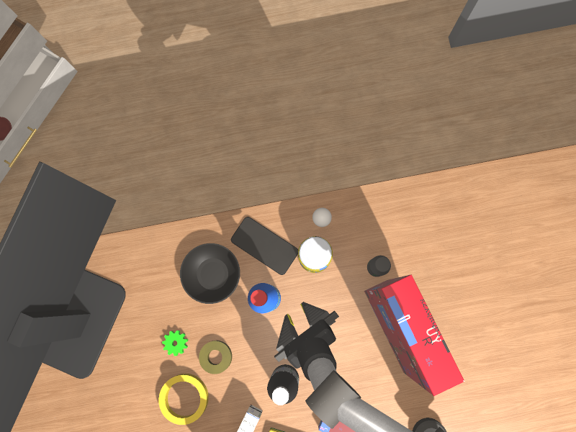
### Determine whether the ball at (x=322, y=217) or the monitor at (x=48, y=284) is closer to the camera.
monitor

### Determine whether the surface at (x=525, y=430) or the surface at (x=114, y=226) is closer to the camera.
surface at (x=525, y=430)

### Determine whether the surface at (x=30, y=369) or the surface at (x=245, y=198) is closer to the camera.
surface at (x=30, y=369)

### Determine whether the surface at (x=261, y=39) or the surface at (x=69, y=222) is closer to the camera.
surface at (x=69, y=222)

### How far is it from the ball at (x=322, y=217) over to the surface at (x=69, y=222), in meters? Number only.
0.52

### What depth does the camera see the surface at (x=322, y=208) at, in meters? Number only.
1.27

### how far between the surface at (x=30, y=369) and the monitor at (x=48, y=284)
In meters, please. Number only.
0.20

